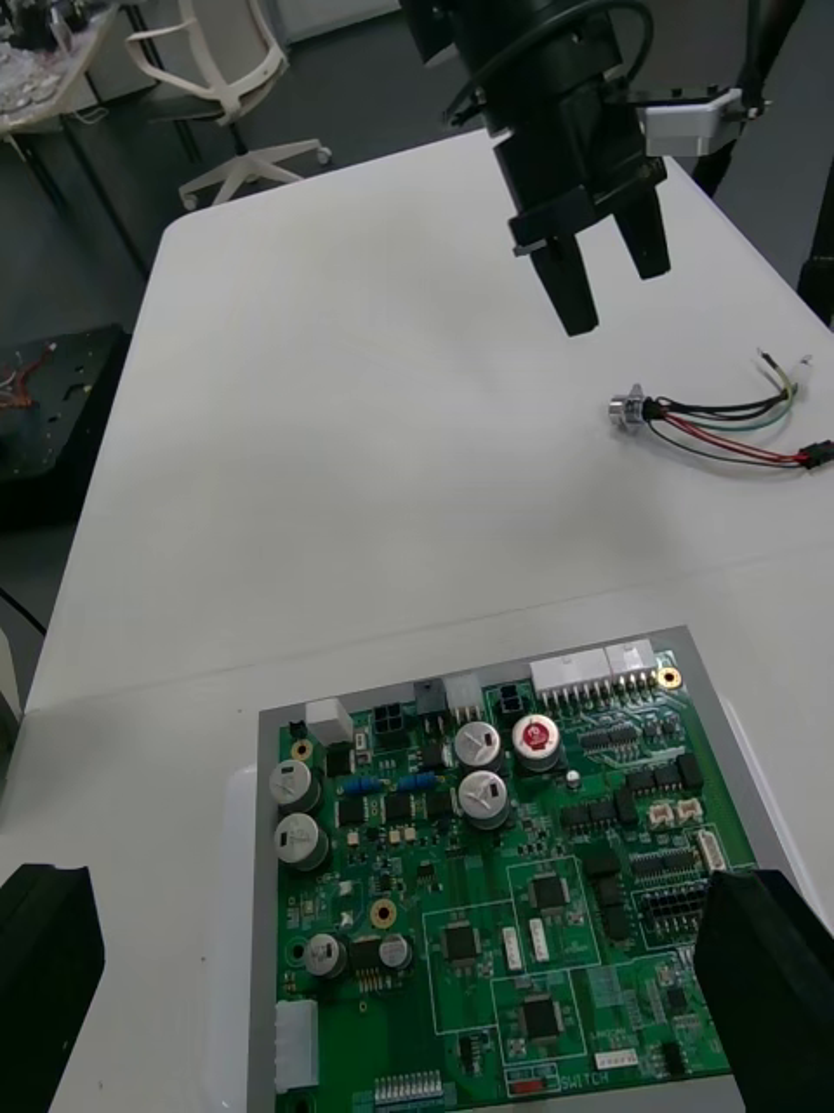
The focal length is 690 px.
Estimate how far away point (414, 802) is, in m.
0.271
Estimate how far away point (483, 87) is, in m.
0.402
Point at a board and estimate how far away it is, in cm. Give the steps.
Position in the image: (577, 936)
Opposite edges: (279, 915), (751, 853)
Span in the image = √((751 − 279)² + (915 − 853)²) = 476 px
Actual span ≈ 17.2 cm
Depth = focal length × actual span / span in the image = 690 × 17.2 / 476 = 24.9 cm
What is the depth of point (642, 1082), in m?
0.204
